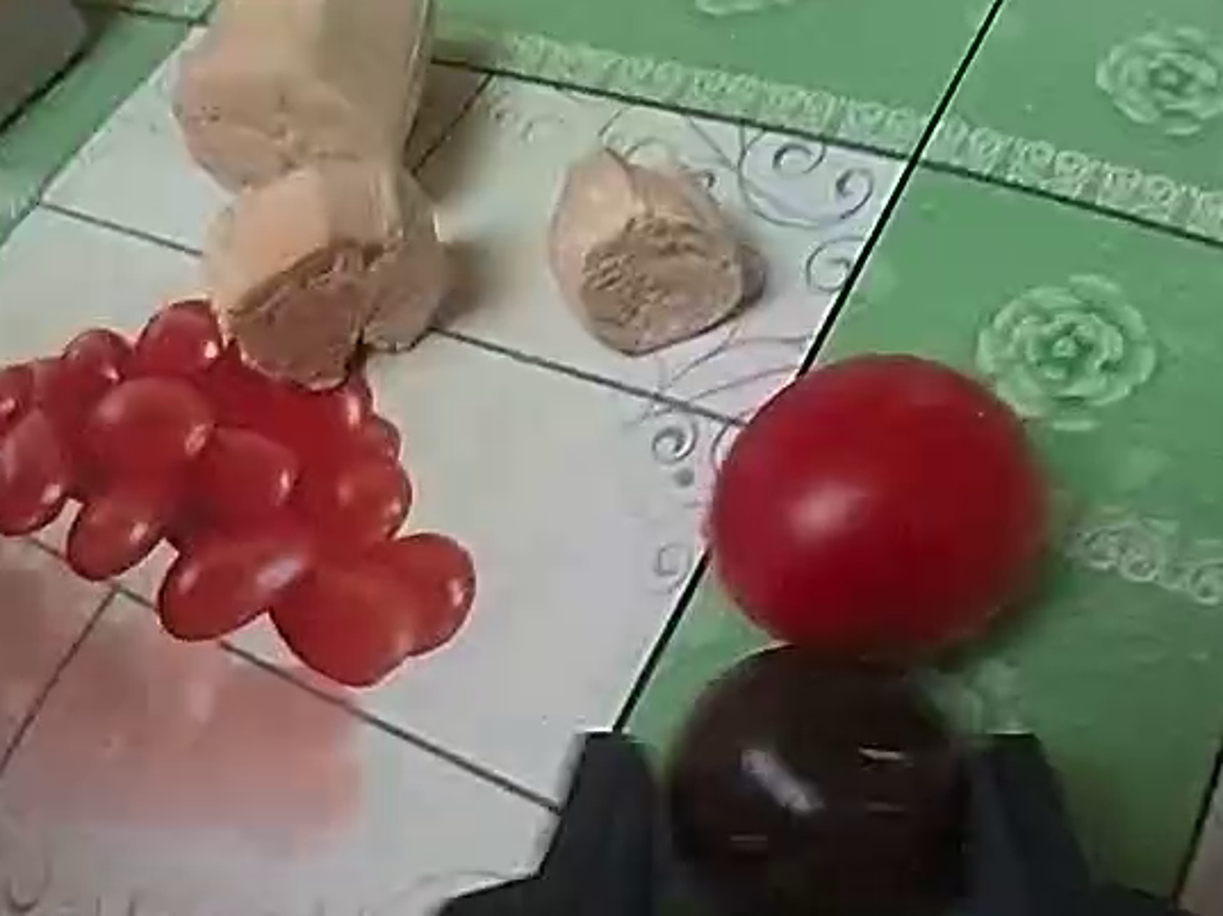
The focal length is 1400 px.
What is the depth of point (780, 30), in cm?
20.2
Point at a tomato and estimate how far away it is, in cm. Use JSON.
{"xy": [873, 511], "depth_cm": 12.4}
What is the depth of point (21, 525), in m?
0.165
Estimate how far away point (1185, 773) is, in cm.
13.1
